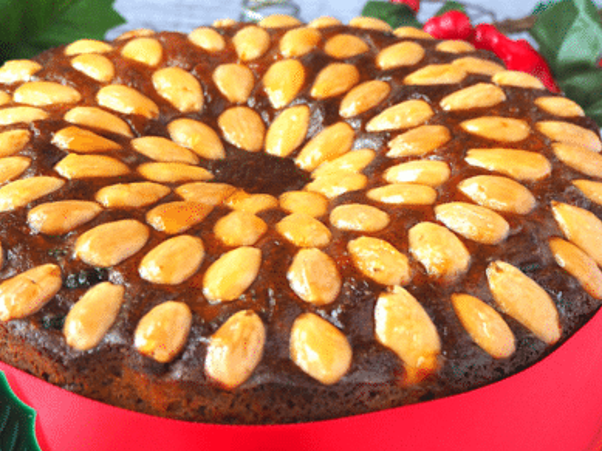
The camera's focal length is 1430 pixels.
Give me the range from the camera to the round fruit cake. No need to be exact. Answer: 38 centimetres.
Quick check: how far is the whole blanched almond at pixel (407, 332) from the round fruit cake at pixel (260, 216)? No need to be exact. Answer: Straight line: 6 centimetres.
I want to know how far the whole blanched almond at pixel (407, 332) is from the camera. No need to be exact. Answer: 35 centimetres from the camera.
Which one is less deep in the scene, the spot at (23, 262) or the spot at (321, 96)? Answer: The spot at (23, 262) sits closer.
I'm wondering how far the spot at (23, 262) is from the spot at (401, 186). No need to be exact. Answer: Approximately 10 centimetres.
